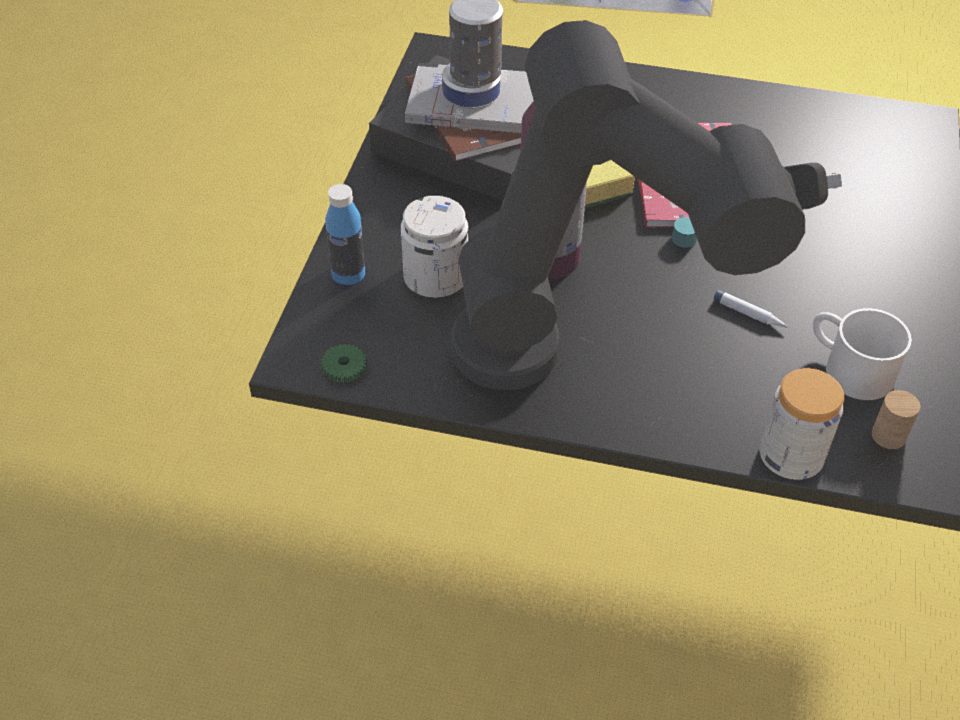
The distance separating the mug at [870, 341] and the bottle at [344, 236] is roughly 69 centimetres.
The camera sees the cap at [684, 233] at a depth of 168 centimetres.
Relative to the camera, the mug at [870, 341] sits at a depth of 156 centimetres.
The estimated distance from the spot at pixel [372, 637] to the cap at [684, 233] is 90 centimetres.
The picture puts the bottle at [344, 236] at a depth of 158 centimetres.
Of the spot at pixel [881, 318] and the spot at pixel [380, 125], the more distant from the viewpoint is the spot at pixel [380, 125].
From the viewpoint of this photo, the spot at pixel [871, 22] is 333 centimetres away.
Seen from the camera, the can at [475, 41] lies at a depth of 168 centimetres.
